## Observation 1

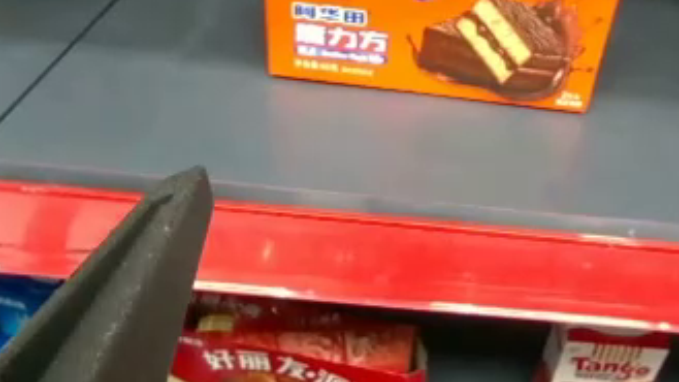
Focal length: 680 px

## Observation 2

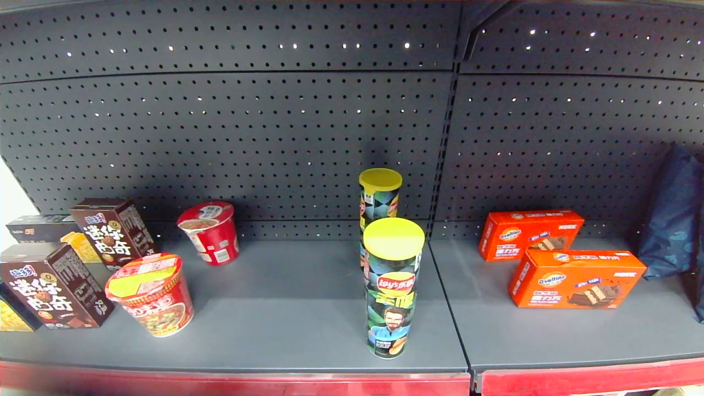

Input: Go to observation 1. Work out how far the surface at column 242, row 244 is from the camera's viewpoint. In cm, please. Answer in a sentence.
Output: The photo places the surface at column 242, row 244 at a depth of 30.7 centimeters.
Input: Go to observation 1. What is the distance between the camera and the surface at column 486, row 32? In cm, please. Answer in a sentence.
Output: The estimated depth of the surface at column 486, row 32 from the camera is 34.6 centimeters.
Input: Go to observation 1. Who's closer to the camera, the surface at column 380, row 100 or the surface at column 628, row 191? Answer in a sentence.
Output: Of the two, the surface at column 380, row 100 and the surface at column 628, row 191, the one nearest the camera is the surface at column 628, row 191.
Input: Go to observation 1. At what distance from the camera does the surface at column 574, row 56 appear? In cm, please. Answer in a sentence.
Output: Looking through the camera, the surface at column 574, row 56 is about 34.6 centimeters away.
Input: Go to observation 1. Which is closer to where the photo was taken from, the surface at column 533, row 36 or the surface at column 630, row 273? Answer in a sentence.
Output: Of the surface at column 533, row 36 and the surface at column 630, row 273, the one in front from the camera's view is the surface at column 630, row 273.
